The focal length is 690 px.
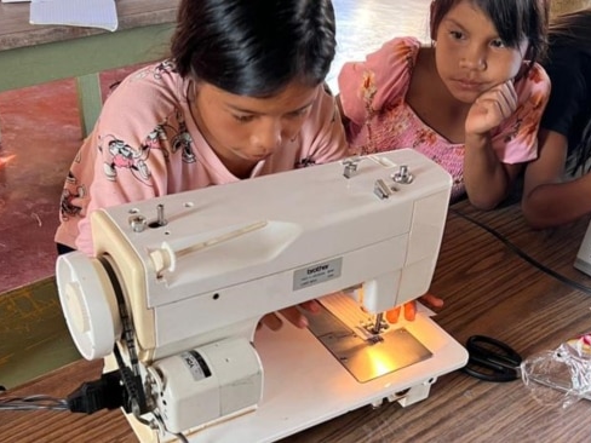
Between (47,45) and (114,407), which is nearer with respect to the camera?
(114,407)

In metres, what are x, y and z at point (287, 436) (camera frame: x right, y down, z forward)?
(-0.01, 0.24, 0.76)

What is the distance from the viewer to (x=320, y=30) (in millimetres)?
814

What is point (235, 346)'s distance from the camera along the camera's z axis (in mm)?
691

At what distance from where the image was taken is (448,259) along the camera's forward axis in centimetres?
110

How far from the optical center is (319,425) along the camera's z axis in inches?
31.2

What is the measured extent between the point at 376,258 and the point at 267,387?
0.19 meters

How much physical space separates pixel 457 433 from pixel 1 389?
522mm

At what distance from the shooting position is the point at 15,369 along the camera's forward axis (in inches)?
37.2

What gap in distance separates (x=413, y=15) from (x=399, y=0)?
47 cm

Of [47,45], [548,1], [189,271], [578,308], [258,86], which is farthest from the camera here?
[47,45]

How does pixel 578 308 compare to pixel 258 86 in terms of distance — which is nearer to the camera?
pixel 258 86

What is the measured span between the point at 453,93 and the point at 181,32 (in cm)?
61

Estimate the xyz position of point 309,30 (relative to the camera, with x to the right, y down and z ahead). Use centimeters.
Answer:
(2, -22, 80)

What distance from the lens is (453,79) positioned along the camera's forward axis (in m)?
1.24

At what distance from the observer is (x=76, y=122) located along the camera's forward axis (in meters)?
3.38

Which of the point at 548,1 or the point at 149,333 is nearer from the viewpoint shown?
the point at 149,333

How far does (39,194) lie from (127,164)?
200cm

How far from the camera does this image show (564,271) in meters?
1.10

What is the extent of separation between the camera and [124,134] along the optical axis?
955 millimetres

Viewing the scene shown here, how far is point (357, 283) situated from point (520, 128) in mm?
660

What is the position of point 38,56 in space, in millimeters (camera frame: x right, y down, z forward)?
(-658, -423, 1788)

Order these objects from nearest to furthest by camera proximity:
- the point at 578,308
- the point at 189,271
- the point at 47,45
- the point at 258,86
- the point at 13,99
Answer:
1. the point at 189,271
2. the point at 258,86
3. the point at 578,308
4. the point at 47,45
5. the point at 13,99
